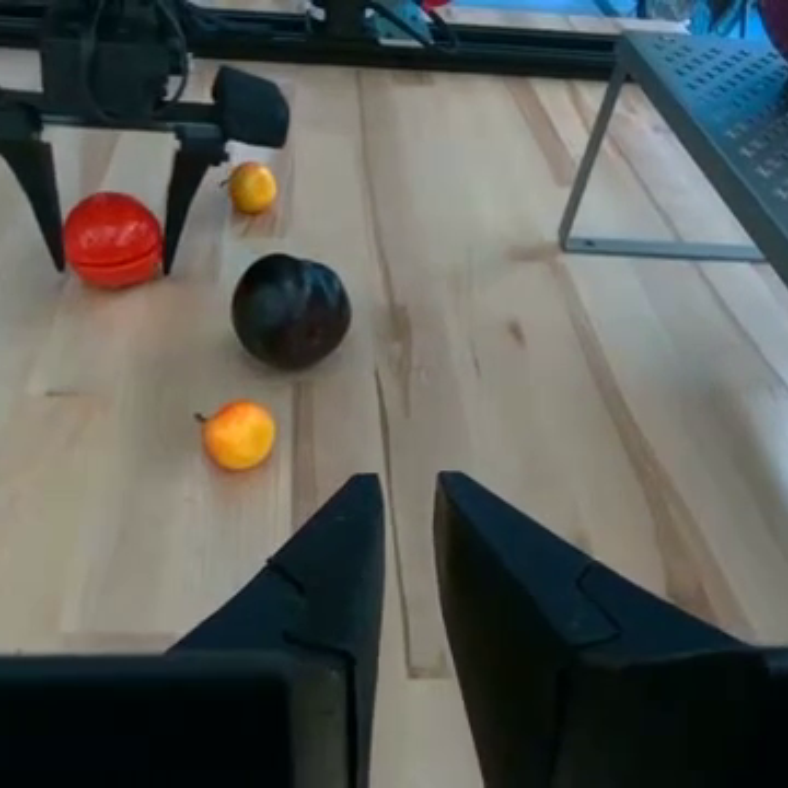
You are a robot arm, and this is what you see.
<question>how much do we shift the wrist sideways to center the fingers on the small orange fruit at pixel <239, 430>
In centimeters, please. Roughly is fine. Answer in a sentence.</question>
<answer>Taken left-right from the claw, the small orange fruit at pixel <239, 430> is located 6 cm to the left.</answer>
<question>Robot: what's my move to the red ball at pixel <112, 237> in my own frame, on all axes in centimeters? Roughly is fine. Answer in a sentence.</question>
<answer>In the tool frame, the red ball at pixel <112, 237> is offset from the fingertips by 14 cm to the left, 0 cm up and 29 cm forward.</answer>
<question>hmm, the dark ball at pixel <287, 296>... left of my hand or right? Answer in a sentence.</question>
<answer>Relative to the gripper, the dark ball at pixel <287, 296> is on the left.</answer>
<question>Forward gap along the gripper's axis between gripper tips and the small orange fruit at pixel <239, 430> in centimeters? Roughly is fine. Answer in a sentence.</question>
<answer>Looking down the gripper's axis, the fingertips are behind the small orange fruit at pixel <239, 430> by 19 cm.</answer>
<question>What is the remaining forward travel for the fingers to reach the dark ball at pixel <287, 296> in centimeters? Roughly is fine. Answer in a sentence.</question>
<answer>Along where the gripper points, the separation between its tips and the dark ball at pixel <287, 296> is 24 cm.</answer>
